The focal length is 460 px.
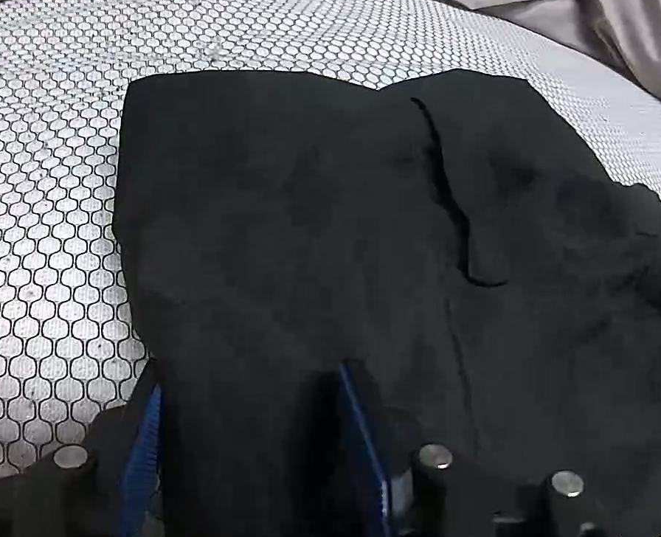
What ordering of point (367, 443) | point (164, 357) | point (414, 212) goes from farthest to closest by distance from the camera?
1. point (414, 212)
2. point (164, 357)
3. point (367, 443)

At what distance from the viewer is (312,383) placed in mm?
125

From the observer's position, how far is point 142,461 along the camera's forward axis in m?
0.078

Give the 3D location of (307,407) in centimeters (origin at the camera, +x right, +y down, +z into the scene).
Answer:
(-0.6, 3.8, 12.0)

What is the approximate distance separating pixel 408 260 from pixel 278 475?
86 mm

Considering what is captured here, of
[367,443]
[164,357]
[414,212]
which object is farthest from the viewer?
[414,212]

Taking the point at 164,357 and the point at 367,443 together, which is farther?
the point at 164,357

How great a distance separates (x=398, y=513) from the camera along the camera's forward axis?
69 millimetres

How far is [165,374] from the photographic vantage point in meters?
0.113

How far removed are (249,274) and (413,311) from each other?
0.055 meters

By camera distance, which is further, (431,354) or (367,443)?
(431,354)

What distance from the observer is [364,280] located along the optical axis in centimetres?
14.8

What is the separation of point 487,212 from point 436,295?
5.7 cm

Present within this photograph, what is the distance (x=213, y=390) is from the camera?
0.375 feet

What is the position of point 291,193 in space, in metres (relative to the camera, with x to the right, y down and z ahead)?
(-0.013, -0.026, 0.158)

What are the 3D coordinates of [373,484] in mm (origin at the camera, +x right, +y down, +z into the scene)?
(9, 39, 77)

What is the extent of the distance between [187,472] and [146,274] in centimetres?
6.2

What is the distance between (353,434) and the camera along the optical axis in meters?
0.095

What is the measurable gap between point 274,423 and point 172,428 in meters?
0.027

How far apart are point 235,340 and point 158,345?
2.2 cm

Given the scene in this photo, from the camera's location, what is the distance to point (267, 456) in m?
0.110

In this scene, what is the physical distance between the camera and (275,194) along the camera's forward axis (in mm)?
156
